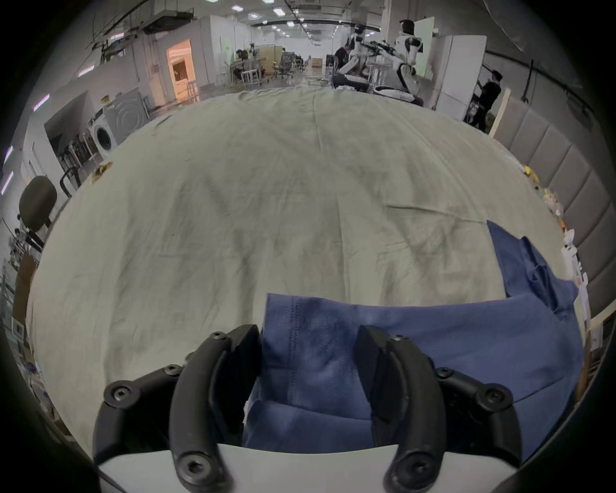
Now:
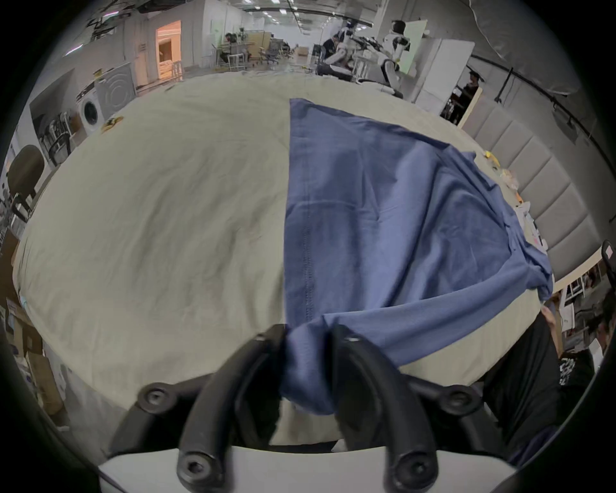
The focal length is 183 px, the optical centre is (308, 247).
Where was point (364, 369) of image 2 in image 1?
on the gripper
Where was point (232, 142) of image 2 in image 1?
[175, 263]
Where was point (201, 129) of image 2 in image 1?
[150, 220]
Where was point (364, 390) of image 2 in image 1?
on the gripper
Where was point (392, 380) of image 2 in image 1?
on the gripper
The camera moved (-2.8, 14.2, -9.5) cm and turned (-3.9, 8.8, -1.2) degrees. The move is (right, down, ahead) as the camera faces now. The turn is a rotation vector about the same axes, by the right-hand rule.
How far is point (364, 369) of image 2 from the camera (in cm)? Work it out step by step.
Same point in image 1: it moves with the camera, so can't triangulate
Estimated depth ≈ 7.2 cm
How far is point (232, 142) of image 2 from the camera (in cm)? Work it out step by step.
Same point in image 1: (175, 263)
Lens distortion: too large to triangulate
Estimated depth ≈ 20.2 cm
